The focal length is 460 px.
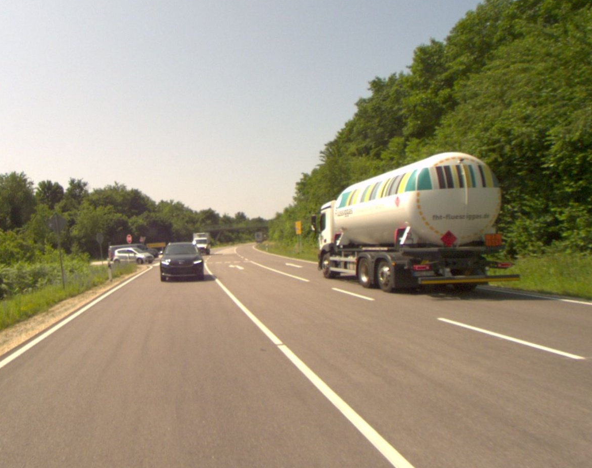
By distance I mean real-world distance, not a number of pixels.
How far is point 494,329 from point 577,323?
1.75 m

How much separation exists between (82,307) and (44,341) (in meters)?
5.00

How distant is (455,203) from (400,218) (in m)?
2.16

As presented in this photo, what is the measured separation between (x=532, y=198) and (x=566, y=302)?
3.80 metres

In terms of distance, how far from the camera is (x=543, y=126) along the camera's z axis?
1979cm

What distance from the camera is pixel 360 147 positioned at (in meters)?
56.0

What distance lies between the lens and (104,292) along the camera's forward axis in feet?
52.3

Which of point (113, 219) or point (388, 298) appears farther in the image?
point (113, 219)

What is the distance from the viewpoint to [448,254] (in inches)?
454

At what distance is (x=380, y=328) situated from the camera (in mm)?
9352

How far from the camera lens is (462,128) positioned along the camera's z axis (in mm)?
29763

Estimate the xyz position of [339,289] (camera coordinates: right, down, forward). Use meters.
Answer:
(1.20, 1.85, 16.25)

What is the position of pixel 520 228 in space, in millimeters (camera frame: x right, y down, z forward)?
(4383, -84, 11277)

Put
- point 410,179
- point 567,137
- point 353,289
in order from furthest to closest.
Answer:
point 567,137, point 353,289, point 410,179

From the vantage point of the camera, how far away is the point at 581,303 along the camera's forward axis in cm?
1335

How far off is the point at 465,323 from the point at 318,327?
9.31 ft

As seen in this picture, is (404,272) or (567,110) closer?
(404,272)

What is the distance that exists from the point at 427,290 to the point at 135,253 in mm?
32449

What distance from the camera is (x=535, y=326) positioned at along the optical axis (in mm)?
9663

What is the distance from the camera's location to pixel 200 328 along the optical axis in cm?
898

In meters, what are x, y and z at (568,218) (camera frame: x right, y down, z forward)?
(8.89, -0.49, 19.21)

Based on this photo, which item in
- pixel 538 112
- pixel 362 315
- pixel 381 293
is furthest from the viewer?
pixel 538 112

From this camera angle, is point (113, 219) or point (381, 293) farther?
point (113, 219)
